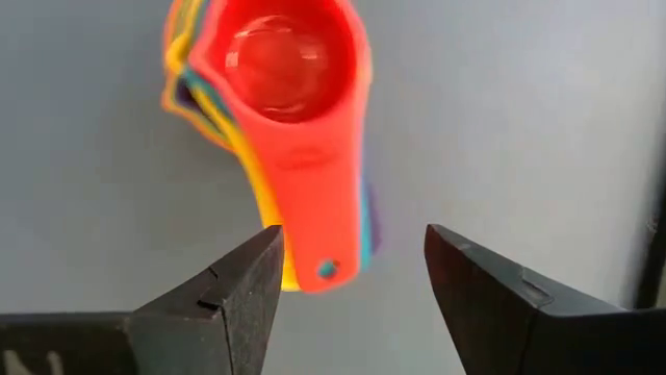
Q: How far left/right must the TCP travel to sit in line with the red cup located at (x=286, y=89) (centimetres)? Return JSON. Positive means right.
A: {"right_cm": -2.9}
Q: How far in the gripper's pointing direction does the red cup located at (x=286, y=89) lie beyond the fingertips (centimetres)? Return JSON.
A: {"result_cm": 4.7}
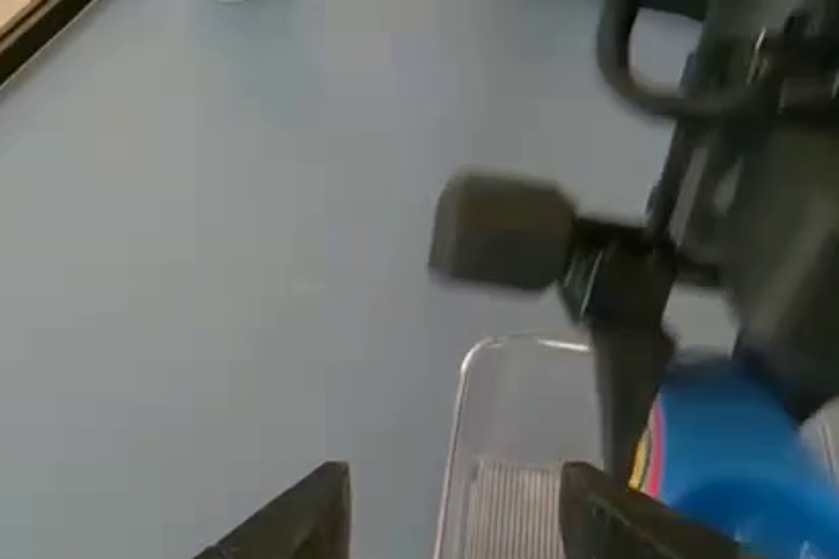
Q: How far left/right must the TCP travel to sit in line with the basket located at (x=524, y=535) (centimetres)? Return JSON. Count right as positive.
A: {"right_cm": 6.1}
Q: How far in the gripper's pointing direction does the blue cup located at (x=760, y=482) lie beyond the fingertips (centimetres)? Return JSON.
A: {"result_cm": 7.2}
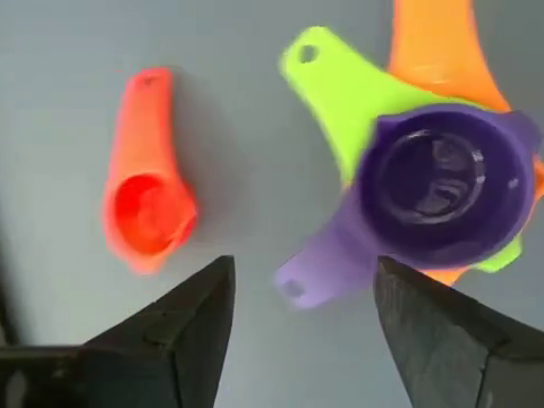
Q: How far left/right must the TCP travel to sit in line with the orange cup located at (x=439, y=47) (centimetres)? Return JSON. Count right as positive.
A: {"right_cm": 7.0}
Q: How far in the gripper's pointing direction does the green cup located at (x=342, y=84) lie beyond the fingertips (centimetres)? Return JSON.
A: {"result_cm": 9.8}
